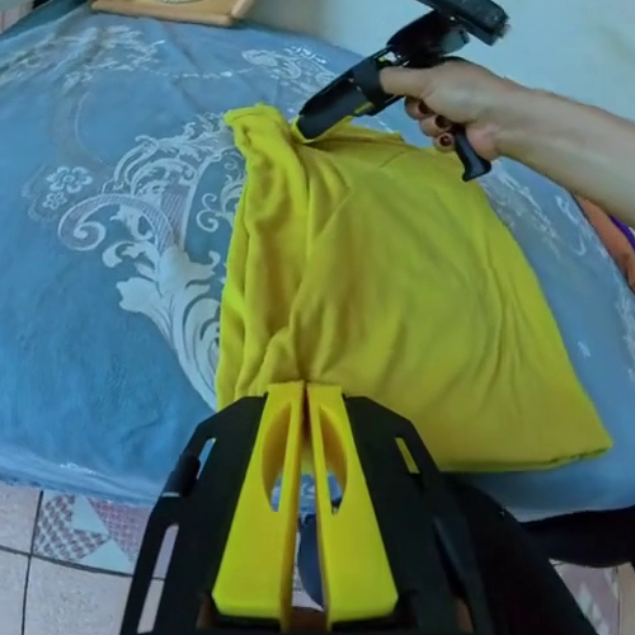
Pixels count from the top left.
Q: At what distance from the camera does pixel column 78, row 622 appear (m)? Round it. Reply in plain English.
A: Pixel column 78, row 622 is at a depth of 0.60 m.
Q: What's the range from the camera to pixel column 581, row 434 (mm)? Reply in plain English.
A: Along the camera's viewing axis, pixel column 581, row 434 is 385 mm out.
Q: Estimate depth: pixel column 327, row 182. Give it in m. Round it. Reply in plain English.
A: Pixel column 327, row 182 lies at roughly 0.47 m from the camera.
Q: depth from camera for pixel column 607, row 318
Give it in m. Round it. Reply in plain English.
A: Seen from the camera, pixel column 607, row 318 lies at a depth of 0.79 m.
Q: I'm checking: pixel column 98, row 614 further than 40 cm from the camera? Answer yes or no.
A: yes
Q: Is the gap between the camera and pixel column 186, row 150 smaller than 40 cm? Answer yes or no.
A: no
